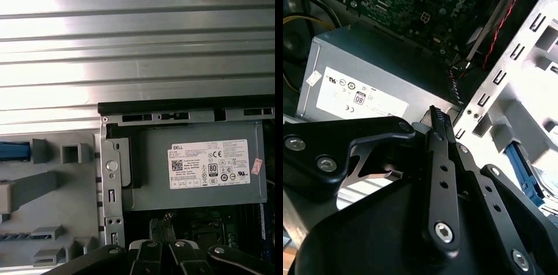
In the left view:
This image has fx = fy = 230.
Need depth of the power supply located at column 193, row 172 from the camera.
21.2 centimeters
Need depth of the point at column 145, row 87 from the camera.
37.3 centimeters
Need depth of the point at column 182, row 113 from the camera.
20.4 centimeters
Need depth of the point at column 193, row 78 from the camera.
37.2 centimeters
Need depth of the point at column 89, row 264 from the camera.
9.5 centimeters
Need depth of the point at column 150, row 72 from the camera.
37.4 centimeters
